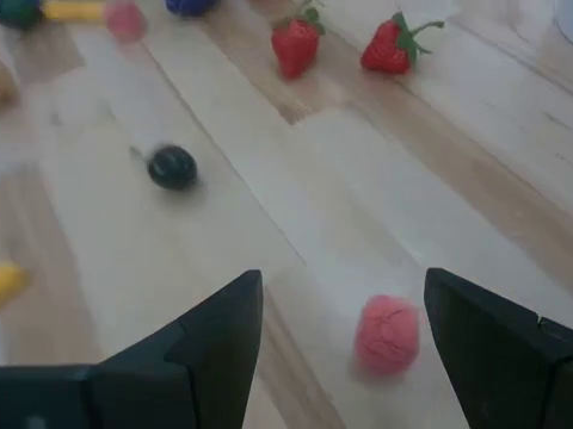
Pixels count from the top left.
In pixel coordinates where y counts downward from the top row, which of the pink wrinkled ball at 387,328 or the small dark ball at 172,171 has the larger y value?

The pink wrinkled ball

Pushing it toward the image centre, which direction does the pink wrinkled ball at 387,328 go: right or left?

Left

Which of the small dark ball at 172,171 or the pink wrinkled ball at 387,328 does not have the other one to its right, from the camera's view?

The pink wrinkled ball

